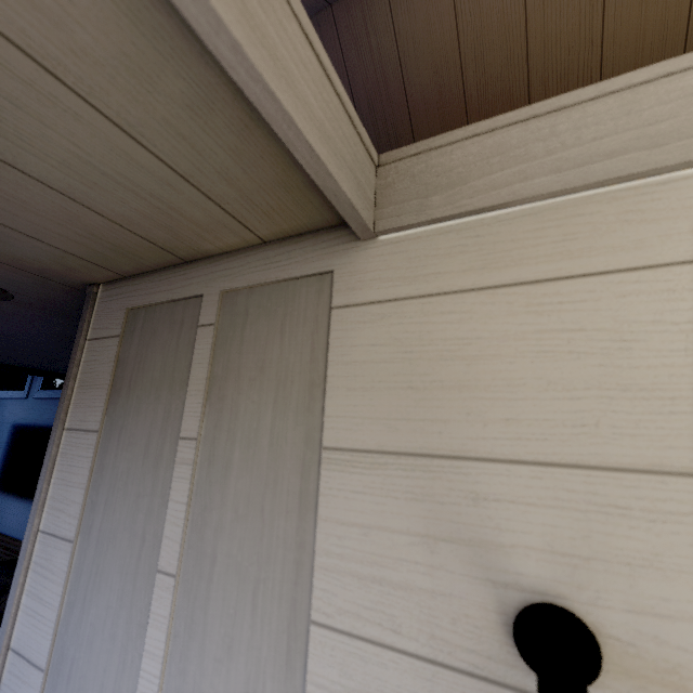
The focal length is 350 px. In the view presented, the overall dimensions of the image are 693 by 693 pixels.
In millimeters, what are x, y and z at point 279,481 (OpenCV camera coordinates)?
(-103, 209, 538)

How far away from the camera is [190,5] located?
268 mm

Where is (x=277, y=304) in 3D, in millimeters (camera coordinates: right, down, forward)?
(-125, -76, 631)

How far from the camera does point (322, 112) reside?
42cm

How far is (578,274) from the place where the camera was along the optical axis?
0.42 meters

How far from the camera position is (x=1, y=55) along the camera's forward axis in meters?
0.35

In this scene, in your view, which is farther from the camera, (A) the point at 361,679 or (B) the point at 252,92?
(A) the point at 361,679

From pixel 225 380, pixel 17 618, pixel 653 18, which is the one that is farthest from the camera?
pixel 653 18

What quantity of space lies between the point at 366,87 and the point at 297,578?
184 centimetres

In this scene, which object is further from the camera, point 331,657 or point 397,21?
point 397,21

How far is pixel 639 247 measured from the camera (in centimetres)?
40

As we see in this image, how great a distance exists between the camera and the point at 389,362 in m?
0.50

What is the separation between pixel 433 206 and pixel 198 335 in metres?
0.50

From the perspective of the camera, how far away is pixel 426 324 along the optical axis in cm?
49

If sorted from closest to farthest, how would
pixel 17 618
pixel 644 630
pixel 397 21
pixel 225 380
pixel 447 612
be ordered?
pixel 644 630 → pixel 447 612 → pixel 225 380 → pixel 17 618 → pixel 397 21

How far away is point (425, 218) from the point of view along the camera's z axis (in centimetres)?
51

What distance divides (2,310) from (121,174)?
3.58 feet

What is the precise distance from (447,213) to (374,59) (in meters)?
1.44

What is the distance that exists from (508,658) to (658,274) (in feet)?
1.45

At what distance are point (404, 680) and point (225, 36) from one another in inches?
26.3

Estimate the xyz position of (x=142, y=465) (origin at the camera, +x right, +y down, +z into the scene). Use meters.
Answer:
(-0.40, 0.23, 0.68)

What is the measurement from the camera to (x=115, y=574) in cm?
64

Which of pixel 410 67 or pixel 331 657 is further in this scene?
pixel 410 67
